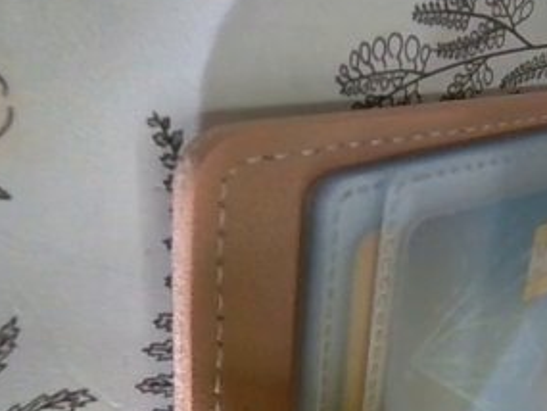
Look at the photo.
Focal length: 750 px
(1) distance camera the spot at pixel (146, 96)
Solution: 6.7 cm.
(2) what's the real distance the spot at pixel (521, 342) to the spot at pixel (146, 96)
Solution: 6.3 cm.
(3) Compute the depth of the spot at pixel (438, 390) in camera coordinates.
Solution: 9.3 cm.
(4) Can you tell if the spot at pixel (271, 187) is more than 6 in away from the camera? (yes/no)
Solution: No.
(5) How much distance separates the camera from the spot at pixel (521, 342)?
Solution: 10.1 cm.
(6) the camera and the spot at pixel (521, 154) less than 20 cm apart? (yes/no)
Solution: Yes.
